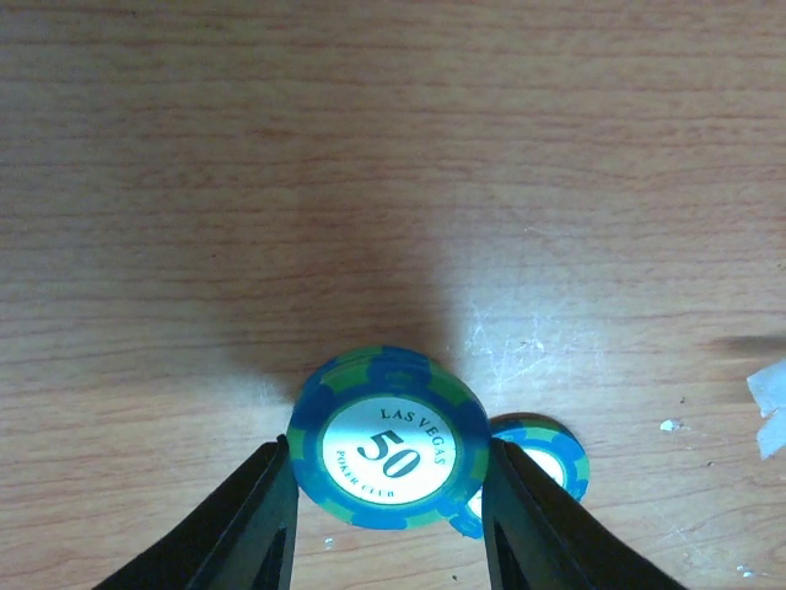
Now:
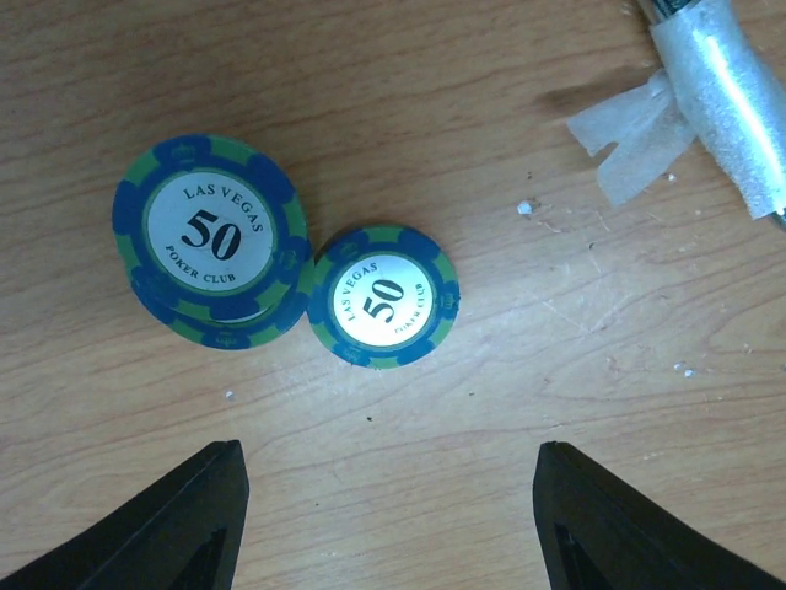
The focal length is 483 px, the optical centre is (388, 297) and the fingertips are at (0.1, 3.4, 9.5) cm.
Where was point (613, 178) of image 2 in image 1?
[770, 433]
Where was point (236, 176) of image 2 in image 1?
[440, 412]
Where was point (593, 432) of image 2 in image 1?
out of view
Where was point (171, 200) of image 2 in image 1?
[363, 414]
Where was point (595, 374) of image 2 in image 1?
[669, 564]
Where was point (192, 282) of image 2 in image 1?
[348, 487]
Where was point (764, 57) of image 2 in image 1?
out of view
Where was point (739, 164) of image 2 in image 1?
out of view
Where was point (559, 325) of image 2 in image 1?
[655, 522]
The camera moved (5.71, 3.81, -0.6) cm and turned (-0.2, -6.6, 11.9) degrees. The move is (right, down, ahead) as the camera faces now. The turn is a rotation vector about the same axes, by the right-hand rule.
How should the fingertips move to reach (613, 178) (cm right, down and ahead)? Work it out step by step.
Same point in image 1: (770, 433)
Lens distortion: small
With the camera's turn undone = (770, 433) rotated by (0.2, 6.6, -11.9) degrees = (892, 349)
Shift in x = 892 - 613 = 279 px
Pixels from centre = 892 - 388 = 504 px
Depth = (focal length * move right - pixels from centre * move ahead) / shift = (483 * 5.71 - 504 * (-0.6)) / 279 = (2757.93 - (-302.4)) / 279 = 3060.33 / 279 = 11.0 cm
Right of the camera = (x - centre x) * depth / focal length = (613 - 388) * 11.0 / 483 = 5.1 cm
Down from the camera = (y - centre y) * depth / focal length = (178 - 297) * 11.0 / 483 = -2.7 cm
From the fingertips = (right, down, depth) - fingertips = (5.1, -2.7, 11.0) - (0.1, 3.4, 9.5) = (5.0, -6.1, 1.5) cm
Is that point where the fingertips would close? no
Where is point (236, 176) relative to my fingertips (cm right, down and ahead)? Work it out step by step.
Same point in image 1: (440, 412)
Lens distortion: small
With the camera's turn undone = (440, 412) rotated by (0.2, 6.6, -11.9) degrees = (520, 393)
Shift in x = 520 - 236 = 284 px
Pixels from centre = 520 - 388 = 132 px
Depth = (focal length * move right - pixels from centre * move ahead) / shift = (483 * 5.71 - 132 * (-0.6)) / 284 = (2757.93 - (-79.2)) / 284 = 2837.13 / 284 = 10.0 cm
Right of the camera = (x - centre x) * depth / focal length = (236 - 388) * 10.0 / 483 = -3.1 cm
Down from the camera = (y - centre y) * depth / focal length = (176 - 297) * 10.0 / 483 = -2.5 cm
From the fingertips = (right, down, depth) - fingertips = (-3.1, -2.5, 10.0) - (0.1, 3.4, 9.5) = (-3.2, -5.9, 0.5) cm
Is that point where the fingertips would close? no
